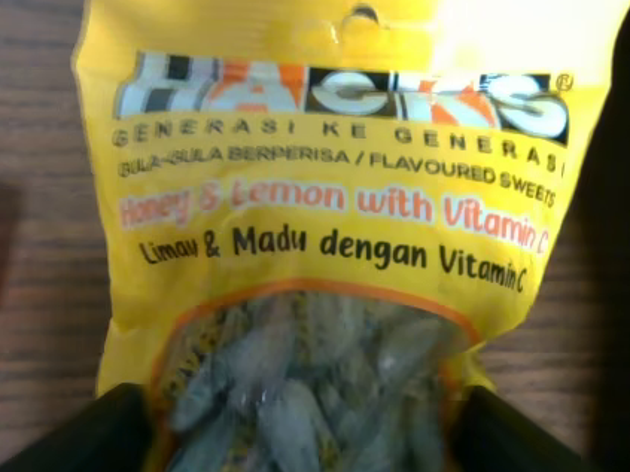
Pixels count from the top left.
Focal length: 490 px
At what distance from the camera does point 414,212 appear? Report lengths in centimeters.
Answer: About 8.6 centimeters
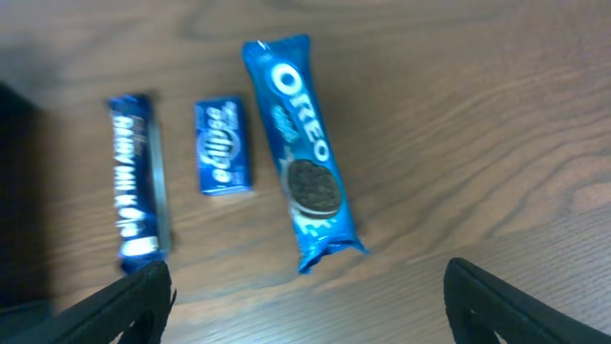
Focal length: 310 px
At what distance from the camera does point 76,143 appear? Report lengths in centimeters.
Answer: About 27.1 centimeters
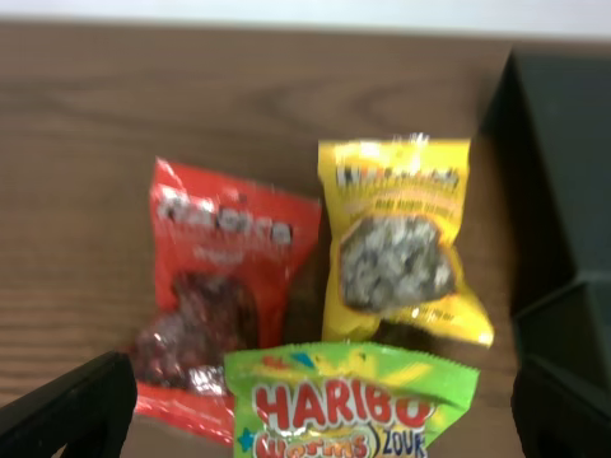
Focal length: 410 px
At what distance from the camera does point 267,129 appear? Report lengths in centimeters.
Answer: About 35.7 centimeters
